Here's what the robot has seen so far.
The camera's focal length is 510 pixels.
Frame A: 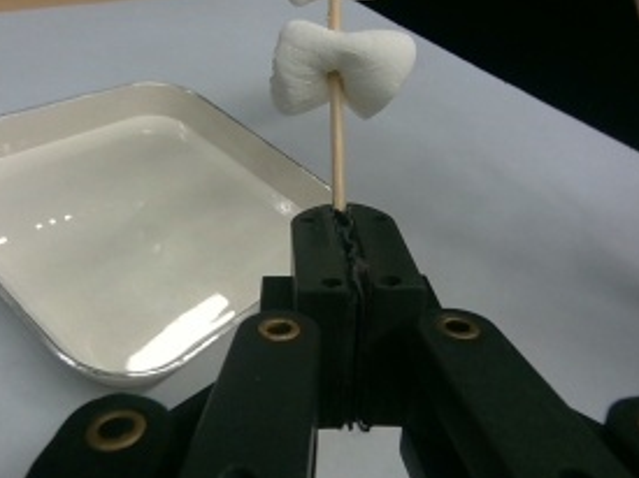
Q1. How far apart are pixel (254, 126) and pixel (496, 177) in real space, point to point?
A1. It comes to 171 mm.

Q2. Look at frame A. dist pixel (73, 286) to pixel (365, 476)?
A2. roughly 130 mm

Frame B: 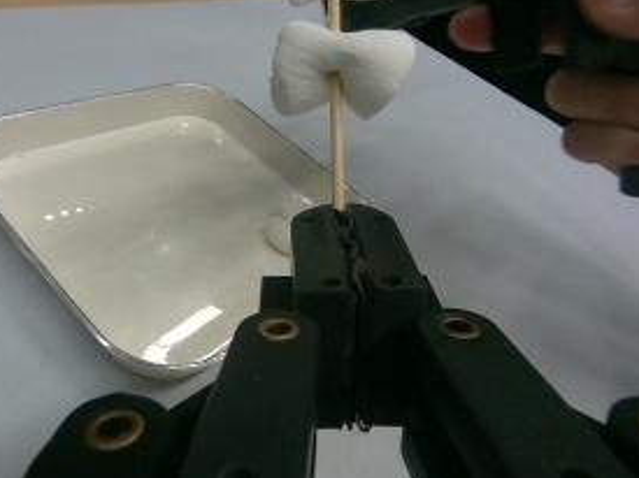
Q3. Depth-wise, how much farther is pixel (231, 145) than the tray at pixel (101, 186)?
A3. My estimate is 57 mm.

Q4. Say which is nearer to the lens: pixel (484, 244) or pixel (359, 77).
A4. Pixel (359, 77) sits closer.

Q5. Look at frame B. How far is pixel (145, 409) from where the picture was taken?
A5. Looks like 60 mm.

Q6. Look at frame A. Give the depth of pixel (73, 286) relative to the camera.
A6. It's about 192 mm away.

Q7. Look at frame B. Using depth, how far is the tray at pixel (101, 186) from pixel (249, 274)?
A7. About 82 mm, straight-line.

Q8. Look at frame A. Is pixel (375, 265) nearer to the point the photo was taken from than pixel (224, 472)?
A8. No.

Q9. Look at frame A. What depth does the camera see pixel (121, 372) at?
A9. About 157 mm from the camera.

